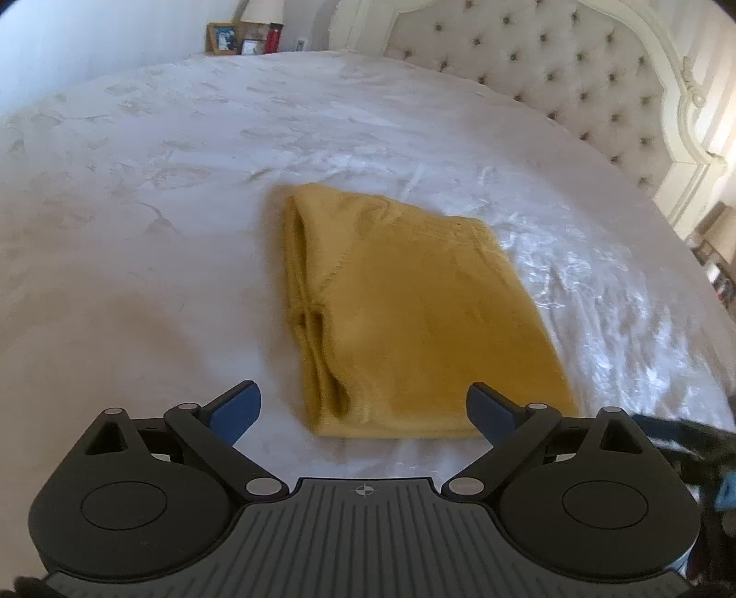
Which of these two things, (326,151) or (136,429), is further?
(326,151)

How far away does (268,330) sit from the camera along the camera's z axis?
0.227 m

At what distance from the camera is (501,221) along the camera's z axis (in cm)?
45.6

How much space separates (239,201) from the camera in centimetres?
30.8

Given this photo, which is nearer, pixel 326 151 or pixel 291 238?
pixel 291 238

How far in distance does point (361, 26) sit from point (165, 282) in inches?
56.00

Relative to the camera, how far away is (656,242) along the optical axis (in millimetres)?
698

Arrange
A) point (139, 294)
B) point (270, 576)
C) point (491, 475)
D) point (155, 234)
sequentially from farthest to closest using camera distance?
point (155, 234)
point (139, 294)
point (491, 475)
point (270, 576)

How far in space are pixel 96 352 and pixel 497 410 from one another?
8.77 inches

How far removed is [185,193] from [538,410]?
33.7 centimetres

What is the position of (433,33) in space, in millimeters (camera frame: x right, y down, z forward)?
(267, -1070, 968)

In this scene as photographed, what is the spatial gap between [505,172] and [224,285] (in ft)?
2.037

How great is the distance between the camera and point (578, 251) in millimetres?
503

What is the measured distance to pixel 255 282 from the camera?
0.251 meters

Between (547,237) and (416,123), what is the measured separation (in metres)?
0.376

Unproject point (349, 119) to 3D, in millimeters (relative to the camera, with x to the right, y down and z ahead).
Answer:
(-24, -352, 549)

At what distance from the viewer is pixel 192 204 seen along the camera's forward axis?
0.937 feet

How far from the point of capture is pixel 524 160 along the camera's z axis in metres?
0.725

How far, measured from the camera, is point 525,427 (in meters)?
0.081

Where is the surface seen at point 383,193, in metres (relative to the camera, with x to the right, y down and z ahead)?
(0.024, -0.147, 0.397)

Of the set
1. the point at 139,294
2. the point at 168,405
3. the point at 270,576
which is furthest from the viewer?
the point at 139,294

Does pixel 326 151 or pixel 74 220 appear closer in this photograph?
pixel 74 220

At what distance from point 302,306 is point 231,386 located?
0.239 ft
